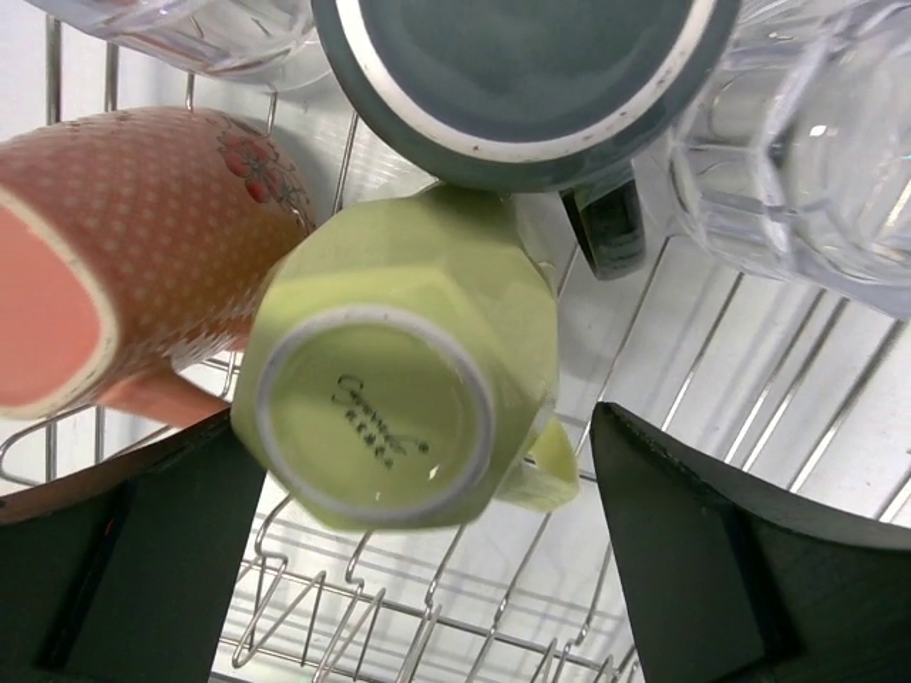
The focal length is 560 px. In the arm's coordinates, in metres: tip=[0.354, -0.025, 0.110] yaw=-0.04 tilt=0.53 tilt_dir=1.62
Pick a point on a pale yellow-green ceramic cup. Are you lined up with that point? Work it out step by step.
Pale yellow-green ceramic cup: pixel (399, 384)
Where the gripper would land: (431, 411)
Error right in the image ≈ -0.001 m
Error up in the image ≈ 0.025 m
Image right, in the arm's axes = (cos(yaw), sin(yaw)) = (cos(-0.04), sin(-0.04)) = (0.999, -0.040)
Image up, in the arm's axes = (-sin(yaw), cos(yaw)) = (0.040, 0.999)
Move = error right × image right + error up × image up = -0.001 × (0.999, -0.040) + 0.025 × (0.040, 0.999) = (0.000, 0.025) m
Target = tip + move = (0.354, -0.025) + (0.000, 0.025) = (0.354, 0.000) m
Length of the move = √(0.000² + 0.025²) = 0.025 m
Lined up (within 0.02 m)? 0.025 ≥ 0.02, so no
